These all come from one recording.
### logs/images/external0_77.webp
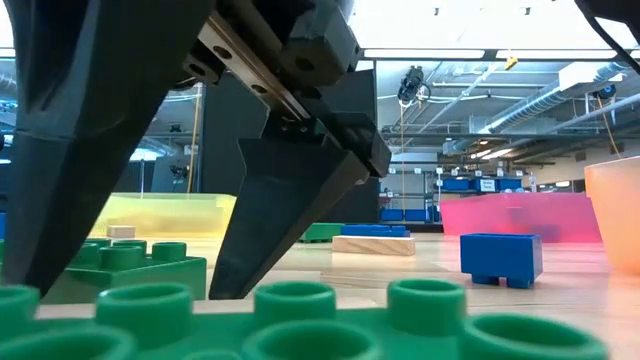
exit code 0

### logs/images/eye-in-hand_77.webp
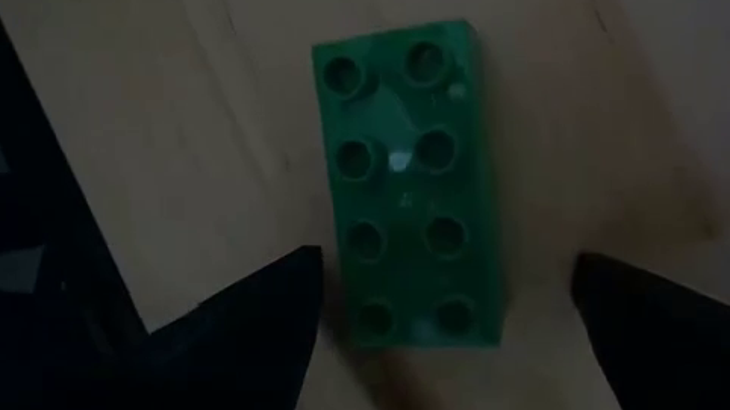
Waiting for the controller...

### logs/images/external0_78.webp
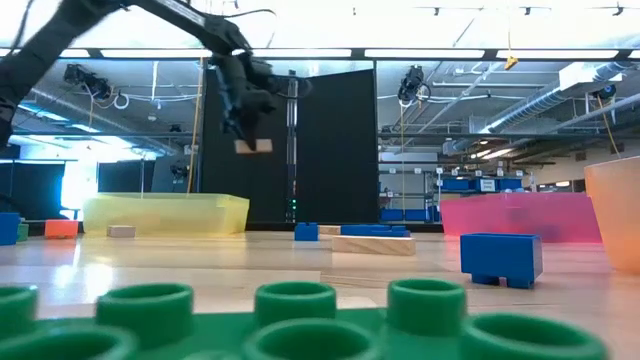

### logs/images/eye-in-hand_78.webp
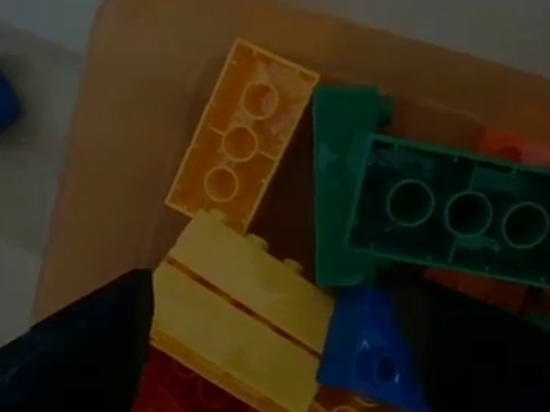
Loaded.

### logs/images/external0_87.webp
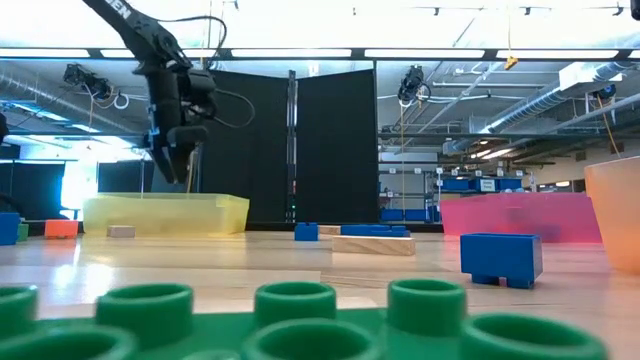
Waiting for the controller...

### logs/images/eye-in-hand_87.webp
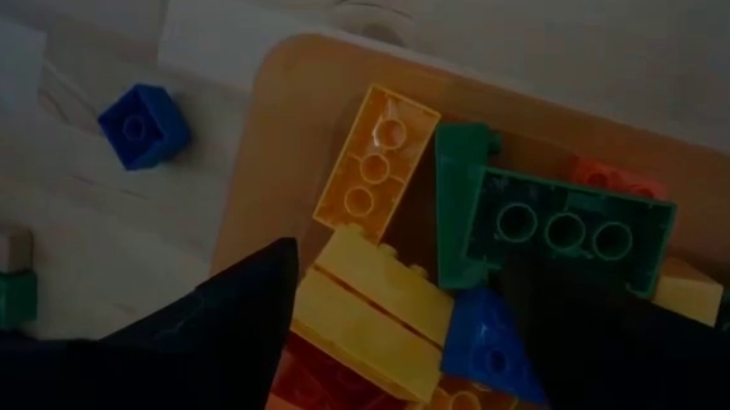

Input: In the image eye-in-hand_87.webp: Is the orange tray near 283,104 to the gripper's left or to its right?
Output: Left for the orange tray near 283,104.
